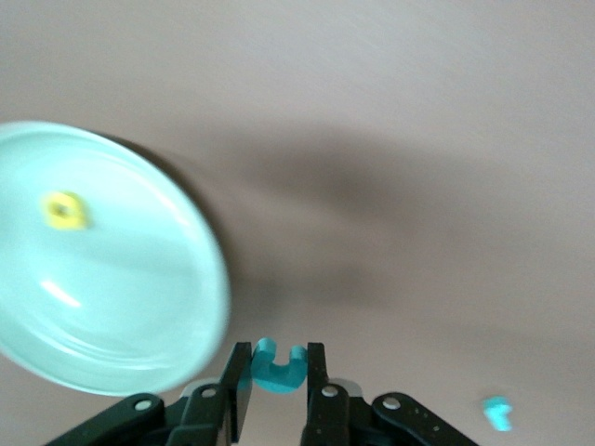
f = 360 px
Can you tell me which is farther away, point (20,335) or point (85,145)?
point (20,335)
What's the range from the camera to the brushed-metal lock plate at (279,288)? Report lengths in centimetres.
not found
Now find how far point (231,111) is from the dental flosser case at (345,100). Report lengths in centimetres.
dental flosser case not found
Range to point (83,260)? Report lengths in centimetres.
25.9 cm
